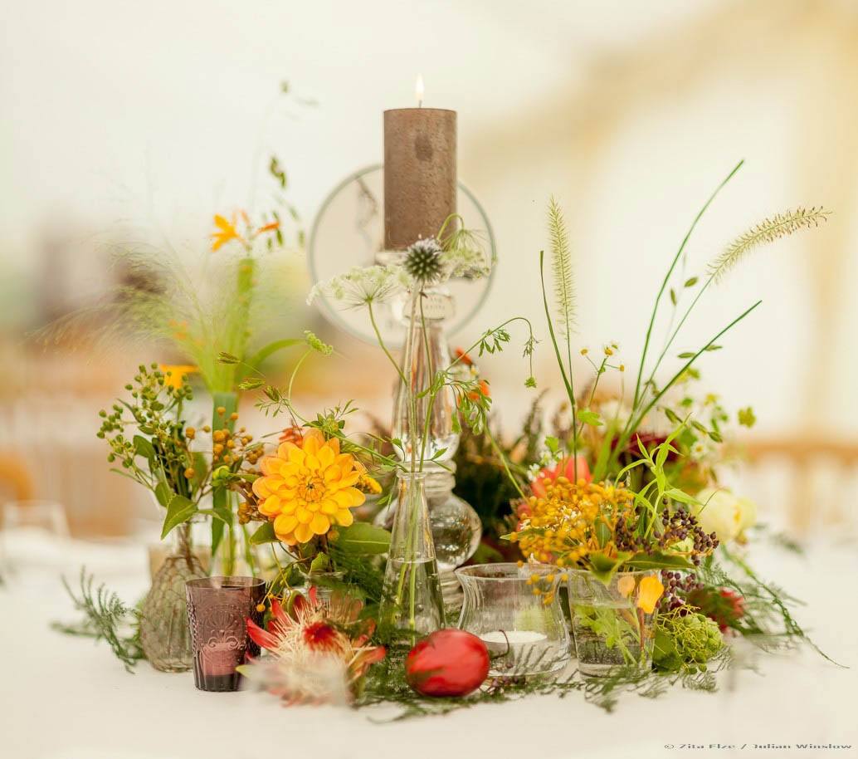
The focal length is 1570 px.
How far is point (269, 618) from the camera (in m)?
1.363
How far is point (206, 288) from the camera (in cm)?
157.6
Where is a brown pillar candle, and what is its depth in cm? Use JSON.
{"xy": [417, 173], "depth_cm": 149.1}
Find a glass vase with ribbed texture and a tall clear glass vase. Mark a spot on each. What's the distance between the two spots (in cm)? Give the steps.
Glass vase with ribbed texture: pixel (171, 608), depth: about 142.4 cm
Tall clear glass vase: pixel (410, 570), depth: about 134.3 cm
Gap in the image plane: about 22.2 cm
Depth gap = 142.4 - 134.3 = 8.1 cm
Total distance = sqrt(gap in the image plane^2 + depth gap^2) = sqrt(22.2^2 + 8.1^2) = 23.6 cm
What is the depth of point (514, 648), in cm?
133.8
